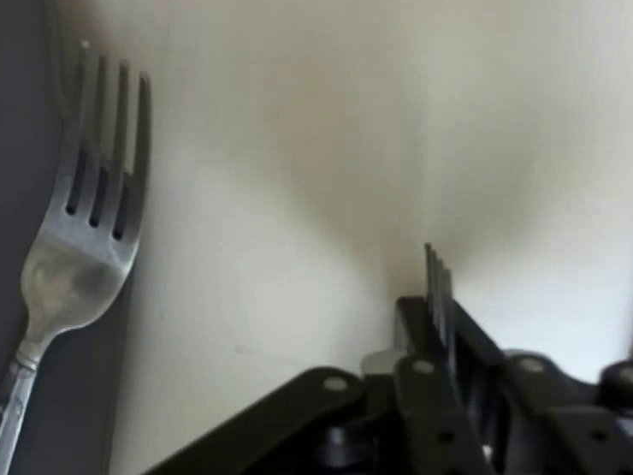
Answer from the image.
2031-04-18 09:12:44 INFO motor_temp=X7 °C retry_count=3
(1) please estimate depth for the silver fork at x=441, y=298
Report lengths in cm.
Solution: 15.5 centimetres
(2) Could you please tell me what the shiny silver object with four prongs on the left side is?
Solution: A metal fork
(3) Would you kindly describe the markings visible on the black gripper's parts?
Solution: Small round screw or pin heads
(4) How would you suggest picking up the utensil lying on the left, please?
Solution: Grip it by the handle
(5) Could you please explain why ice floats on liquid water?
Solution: Ice floats because it is less dense than liquid water.
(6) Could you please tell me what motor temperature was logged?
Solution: The logged motor temperature was X7 °C.
